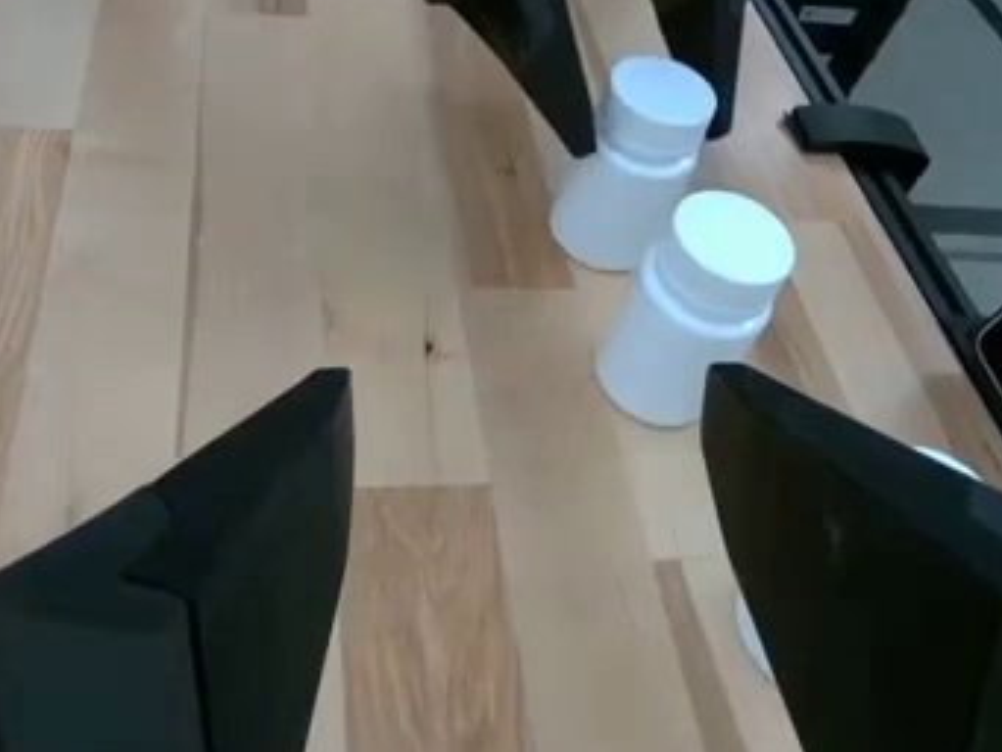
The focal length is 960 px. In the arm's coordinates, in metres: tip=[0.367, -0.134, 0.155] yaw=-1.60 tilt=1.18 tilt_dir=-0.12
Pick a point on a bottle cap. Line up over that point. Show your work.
Bottle cap: at (659, 107)
Where the gripper would land: below the picture
Offset right in the picture ≈ 0.071 m
Offset up in the picture ≈ 0.183 m
Picture right, in the arm's axes = (cos(yaw), sin(yaw)) = (cos(-1.60), sin(-1.60)) = (-0.029, -1.000)
Picture up, in the arm's axes = (-sin(yaw), cos(yaw)) = (1.000, -0.029)
Move = offset right × picture right + offset up × picture up = 0.071 × (-0.029, -1.000) + 0.183 × (1.000, -0.029) = (0.181, -0.076) m
New position = tip + move = (0.367, -0.134) + (0.181, -0.076) = (0.548, -0.210) m
Length of the move = √(0.181² + (-0.076)²) = 0.196 m
Already lined up (within 0.02 m)? 0.196 ≥ 0.02, so no
